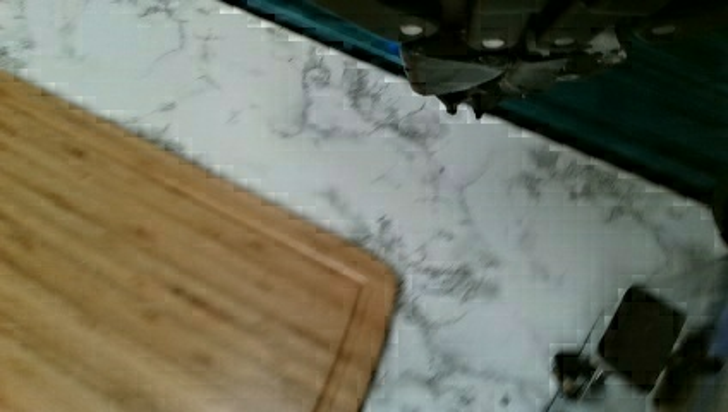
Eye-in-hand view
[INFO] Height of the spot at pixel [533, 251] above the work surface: 0mm
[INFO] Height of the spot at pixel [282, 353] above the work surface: 18mm
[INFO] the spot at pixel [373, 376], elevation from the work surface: 0mm
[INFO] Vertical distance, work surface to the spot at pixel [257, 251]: 18mm
